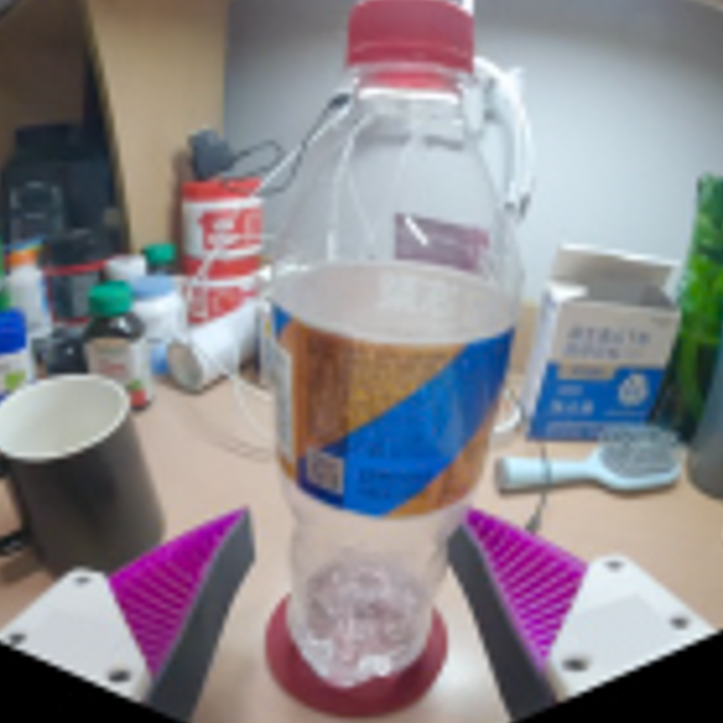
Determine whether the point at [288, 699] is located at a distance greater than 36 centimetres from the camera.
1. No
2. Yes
1
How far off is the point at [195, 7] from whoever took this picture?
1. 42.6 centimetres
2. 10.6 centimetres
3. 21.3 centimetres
1
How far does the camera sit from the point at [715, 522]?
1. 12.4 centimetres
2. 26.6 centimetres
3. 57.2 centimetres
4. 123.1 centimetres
2
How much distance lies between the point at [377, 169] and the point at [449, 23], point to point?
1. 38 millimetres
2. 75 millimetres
1
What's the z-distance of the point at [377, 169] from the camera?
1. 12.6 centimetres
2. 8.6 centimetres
2
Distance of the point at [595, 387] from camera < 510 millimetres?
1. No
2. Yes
2
